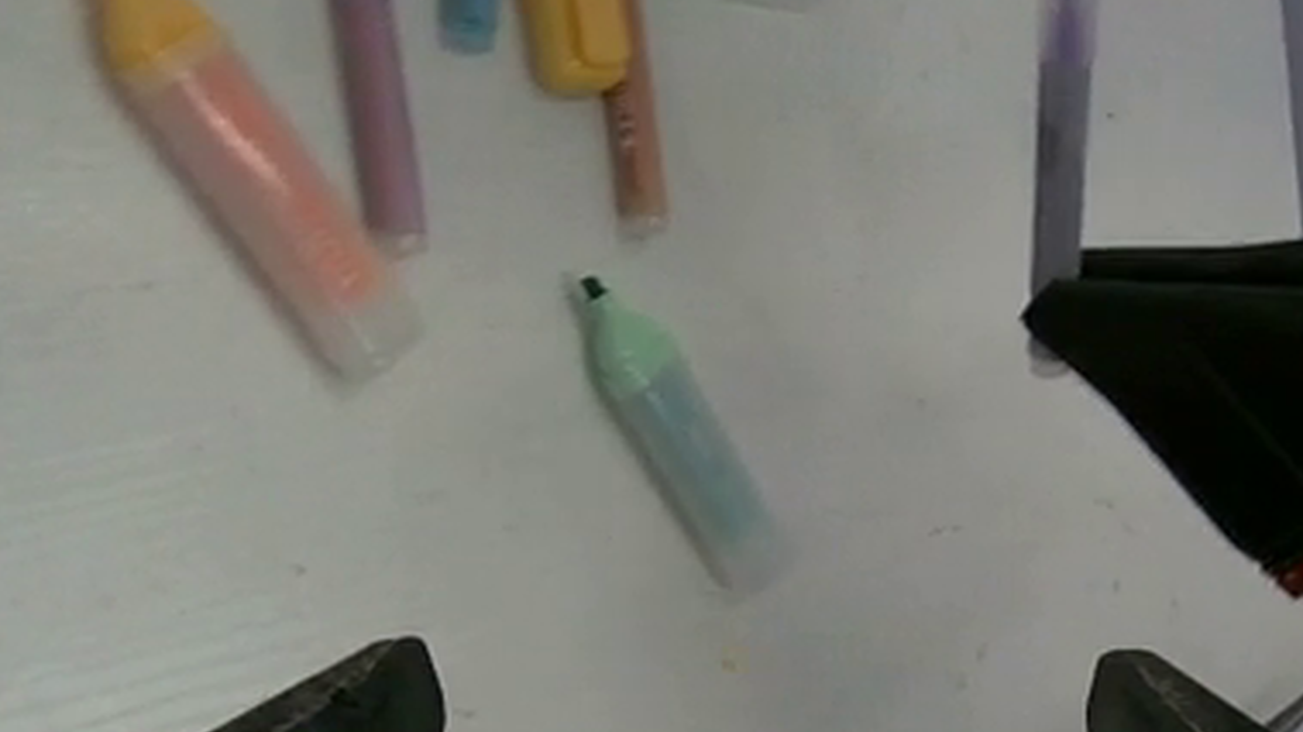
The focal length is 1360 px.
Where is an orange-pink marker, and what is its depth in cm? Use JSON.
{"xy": [180, 70], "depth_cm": 26.8}
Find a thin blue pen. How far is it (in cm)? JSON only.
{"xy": [469, 8], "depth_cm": 32.3}
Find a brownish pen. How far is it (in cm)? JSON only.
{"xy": [630, 104], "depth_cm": 36.1}
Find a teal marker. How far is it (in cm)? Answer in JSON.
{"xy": [637, 362], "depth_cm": 35.8}
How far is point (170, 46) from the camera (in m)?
0.267
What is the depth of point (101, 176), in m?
0.269
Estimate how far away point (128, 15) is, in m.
0.263
